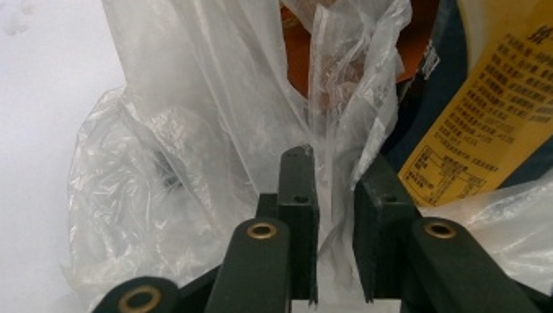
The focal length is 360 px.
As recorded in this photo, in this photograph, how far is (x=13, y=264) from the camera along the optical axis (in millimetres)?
136

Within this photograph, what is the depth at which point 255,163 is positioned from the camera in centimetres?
12.2

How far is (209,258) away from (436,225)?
0.264 ft

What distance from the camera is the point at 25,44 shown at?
0.215 metres

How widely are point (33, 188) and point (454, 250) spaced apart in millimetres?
166

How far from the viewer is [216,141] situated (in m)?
0.136

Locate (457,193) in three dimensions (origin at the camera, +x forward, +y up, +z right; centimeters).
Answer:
(9.2, -1.0, 4.8)

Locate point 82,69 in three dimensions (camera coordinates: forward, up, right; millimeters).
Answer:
(205, 50, -110)

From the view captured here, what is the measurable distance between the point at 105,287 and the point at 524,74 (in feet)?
0.416

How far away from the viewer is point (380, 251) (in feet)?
0.244

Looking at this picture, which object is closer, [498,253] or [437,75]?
[437,75]

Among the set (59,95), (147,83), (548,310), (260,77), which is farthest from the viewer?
(59,95)

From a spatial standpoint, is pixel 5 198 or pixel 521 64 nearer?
pixel 521 64

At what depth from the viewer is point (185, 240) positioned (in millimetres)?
128

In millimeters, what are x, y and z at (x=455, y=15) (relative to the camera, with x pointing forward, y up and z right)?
(83, 34, 43)

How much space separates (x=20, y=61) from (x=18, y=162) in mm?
76

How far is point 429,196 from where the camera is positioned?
96 millimetres

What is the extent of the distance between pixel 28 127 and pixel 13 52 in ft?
0.213

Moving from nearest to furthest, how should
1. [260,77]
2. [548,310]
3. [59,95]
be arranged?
[548,310] → [260,77] → [59,95]

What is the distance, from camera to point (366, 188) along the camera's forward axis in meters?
0.080

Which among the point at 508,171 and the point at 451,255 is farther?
the point at 508,171

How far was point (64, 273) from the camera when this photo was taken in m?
0.128

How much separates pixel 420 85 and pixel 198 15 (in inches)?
2.76
